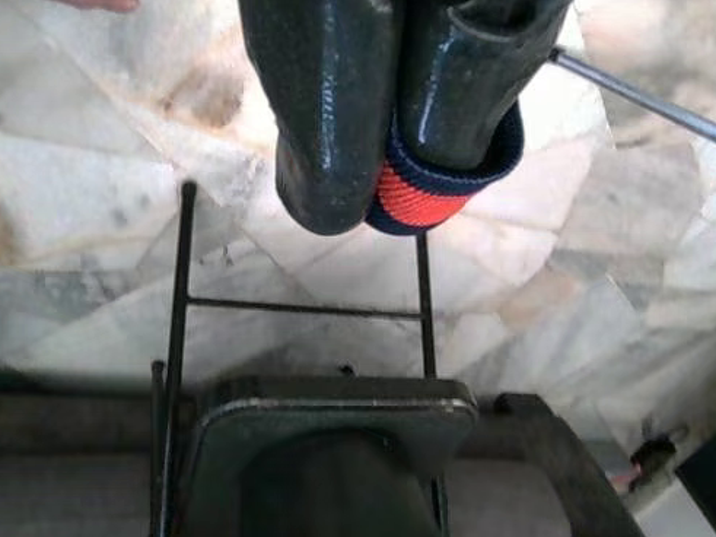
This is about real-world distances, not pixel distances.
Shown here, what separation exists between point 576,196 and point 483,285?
24.9 centimetres

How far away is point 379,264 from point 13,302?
628 mm

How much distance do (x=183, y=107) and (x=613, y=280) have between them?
948 mm

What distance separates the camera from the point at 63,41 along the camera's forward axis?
735 mm

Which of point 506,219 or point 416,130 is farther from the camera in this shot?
point 506,219

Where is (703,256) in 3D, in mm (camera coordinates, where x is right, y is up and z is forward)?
(759, 28, 1267)

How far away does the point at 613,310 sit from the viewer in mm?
1326

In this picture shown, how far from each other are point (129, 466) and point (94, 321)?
26.2 centimetres

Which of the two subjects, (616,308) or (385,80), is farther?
(616,308)

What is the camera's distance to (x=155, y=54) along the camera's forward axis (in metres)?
0.764

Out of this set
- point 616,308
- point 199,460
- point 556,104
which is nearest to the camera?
point 199,460

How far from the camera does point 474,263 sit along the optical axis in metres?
1.128

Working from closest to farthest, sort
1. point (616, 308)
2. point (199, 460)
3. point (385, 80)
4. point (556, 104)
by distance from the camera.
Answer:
point (385, 80) < point (199, 460) < point (556, 104) < point (616, 308)

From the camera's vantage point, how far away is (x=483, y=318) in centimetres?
124.8

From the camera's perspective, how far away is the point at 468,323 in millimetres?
1248

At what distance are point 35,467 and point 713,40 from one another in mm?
1256

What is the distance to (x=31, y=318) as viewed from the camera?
0.998 metres

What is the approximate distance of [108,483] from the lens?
2.948 feet

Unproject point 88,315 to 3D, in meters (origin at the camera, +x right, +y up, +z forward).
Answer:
(-0.470, -0.081, 1.019)

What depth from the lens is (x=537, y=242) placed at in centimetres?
112.8

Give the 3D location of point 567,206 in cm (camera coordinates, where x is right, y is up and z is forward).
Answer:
(39.3, 11.8, 108.4)

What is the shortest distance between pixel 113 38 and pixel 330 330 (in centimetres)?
65.8

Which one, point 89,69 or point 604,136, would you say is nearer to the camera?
point 89,69
